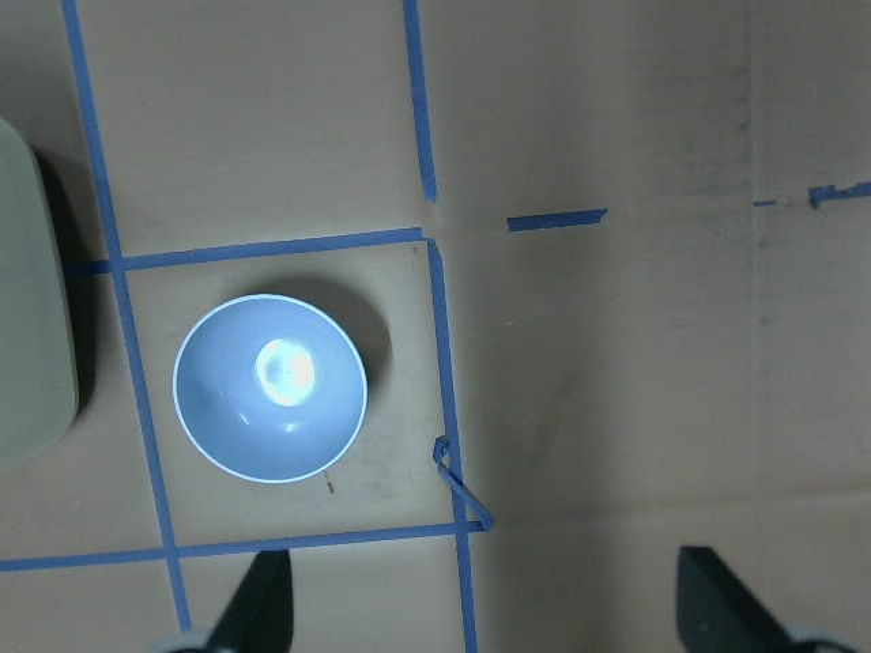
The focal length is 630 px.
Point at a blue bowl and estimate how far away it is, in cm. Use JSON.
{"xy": [267, 374], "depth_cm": 49.2}
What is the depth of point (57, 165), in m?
0.466
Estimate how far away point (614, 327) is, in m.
0.484
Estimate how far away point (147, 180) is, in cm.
46.8
